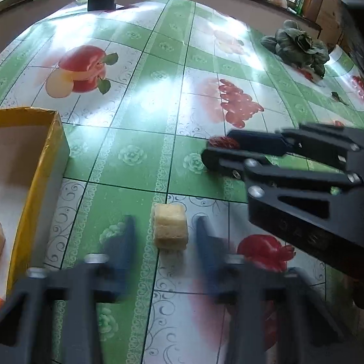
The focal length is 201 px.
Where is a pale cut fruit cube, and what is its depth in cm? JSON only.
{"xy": [170, 227], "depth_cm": 10.6}
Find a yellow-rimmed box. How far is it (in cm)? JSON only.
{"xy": [49, 144], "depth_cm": 10.8}
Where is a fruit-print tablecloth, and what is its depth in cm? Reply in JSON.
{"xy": [134, 118], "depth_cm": 18.2}
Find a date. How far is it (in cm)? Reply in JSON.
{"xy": [223, 141], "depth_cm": 15.5}
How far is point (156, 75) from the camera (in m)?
0.222
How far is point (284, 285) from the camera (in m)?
0.061
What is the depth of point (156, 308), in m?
0.100
